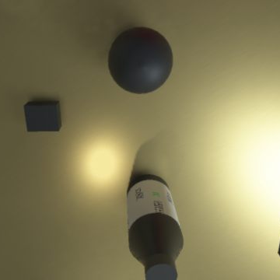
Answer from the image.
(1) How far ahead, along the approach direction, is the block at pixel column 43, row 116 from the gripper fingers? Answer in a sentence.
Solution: Depth-wise, along the approach, the block at pixel column 43, row 116 lies in front of the fingers by 25.7 cm.
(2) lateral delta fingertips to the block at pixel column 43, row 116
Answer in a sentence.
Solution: Taken left-right from the claw, the block at pixel column 43, row 116 is located 9.7 cm to the left.
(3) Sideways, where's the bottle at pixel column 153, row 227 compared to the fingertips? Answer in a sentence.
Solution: The left-right offset of the bottle at pixel column 153, row 227 with respect to the end effector is 2.5 cm to the right.
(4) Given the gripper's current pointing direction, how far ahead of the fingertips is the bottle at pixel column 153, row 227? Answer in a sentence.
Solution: The gripper's remaining advance to be level with the bottle at pixel column 153, row 227 is 17.6 cm.
